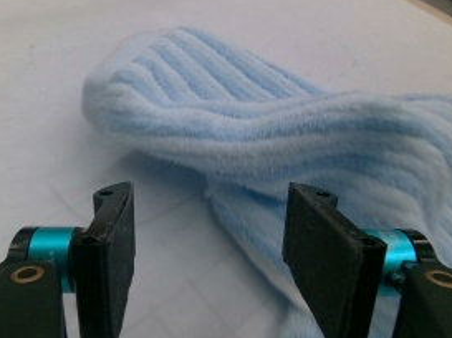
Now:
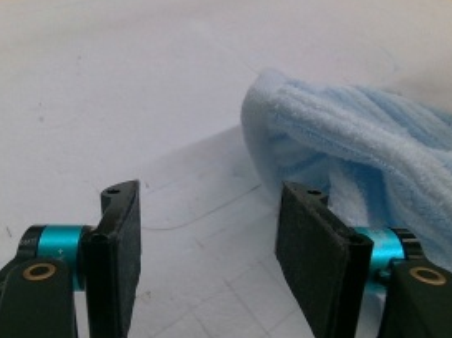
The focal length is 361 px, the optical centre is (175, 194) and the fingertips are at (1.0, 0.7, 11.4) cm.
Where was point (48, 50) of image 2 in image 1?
out of view
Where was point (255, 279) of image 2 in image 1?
[219, 276]
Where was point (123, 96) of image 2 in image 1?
[80, 87]
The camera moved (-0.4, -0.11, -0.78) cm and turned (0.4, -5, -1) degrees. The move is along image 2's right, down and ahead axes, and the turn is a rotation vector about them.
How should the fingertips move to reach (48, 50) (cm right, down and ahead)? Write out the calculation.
In image 1: out of view, so can't triangulate
Depth ~ 23.6 cm
Right of the camera = (x - centre x) * depth / focal length = (48 - 175) * 23.6 / 361 = -8.3 cm
Down from the camera = (y - centre y) * depth / focal length = (50 - 194) * 23.6 / 361 = -9.4 cm
From the fingertips = (right, down, depth) - fingertips = (-8.3, -9.4, 23.6) - (1.0, 0.7, 11.4) = (-9.3, -10.1, 12.2) cm
Between the fingers? no
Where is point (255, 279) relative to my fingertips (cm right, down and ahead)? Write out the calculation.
In image 1: (219, 276)
Lens distortion: small
With the camera's turn undone = (219, 276) rotated by (-0.4, 5, 1) degrees = (250, 281)
Disparity in x = 250 - 255 = -5 px, too small to triangulate
Depth ~ 15.6 cm
Right of the camera = (x - centre x) * depth / focal length = (255 - 175) * 15.6 / 361 = 3.5 cm
Down from the camera = (y - centre y) * depth / focal length = (279 - 194) * 15.6 / 361 = 3.7 cm
From the fingertips = (right, down, depth) - fingertips = (3.5, 3.7, 15.6) - (1.0, 0.7, 11.4) = (2.5, 3.0, 4.2) cm
Between the fingers? no
